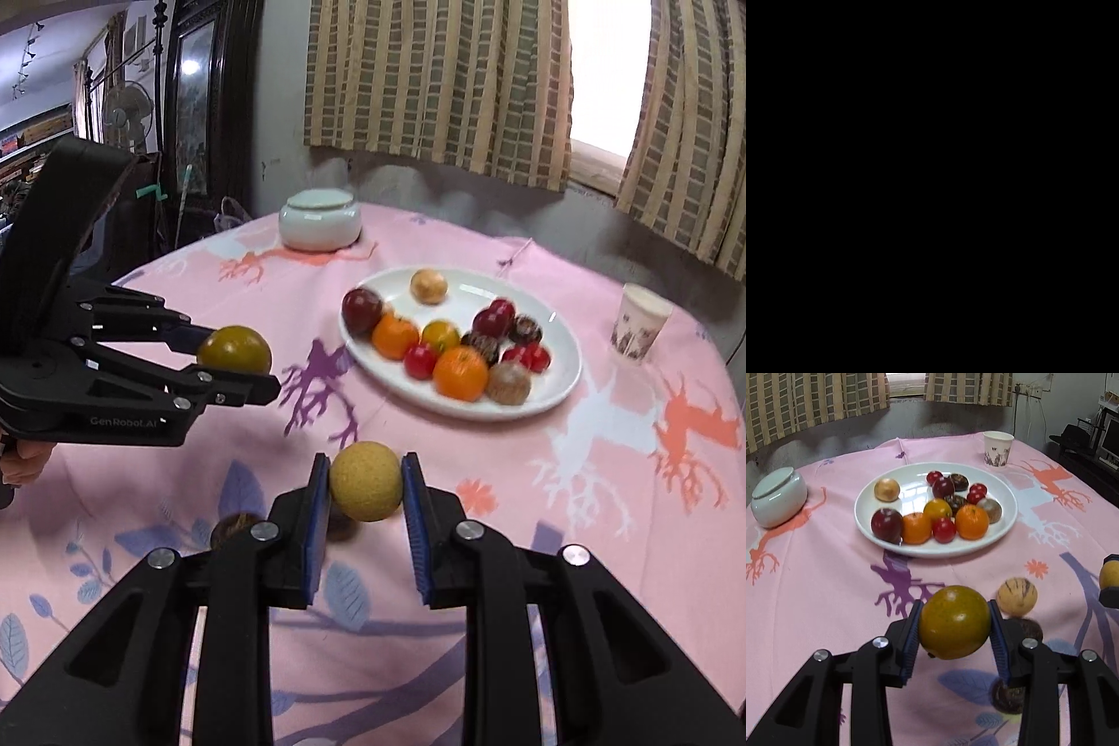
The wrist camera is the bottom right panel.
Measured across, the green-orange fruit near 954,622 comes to 3.5 centimeters.
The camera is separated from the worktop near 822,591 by 21.0 centimeters.
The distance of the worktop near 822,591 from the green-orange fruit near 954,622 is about 20.4 centimeters.
